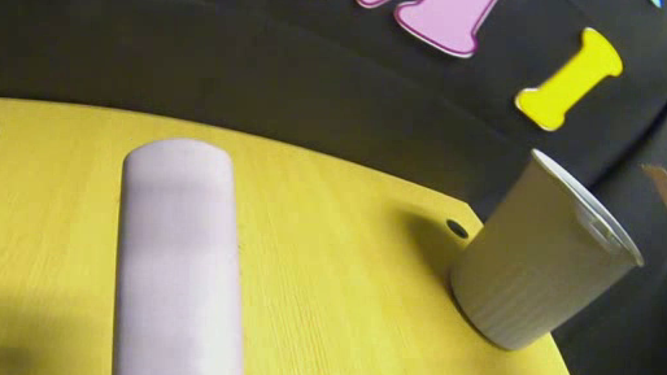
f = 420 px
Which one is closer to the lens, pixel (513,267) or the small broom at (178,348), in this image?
small broom at (178,348)
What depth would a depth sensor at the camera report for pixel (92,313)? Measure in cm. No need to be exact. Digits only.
28
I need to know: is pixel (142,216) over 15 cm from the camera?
No
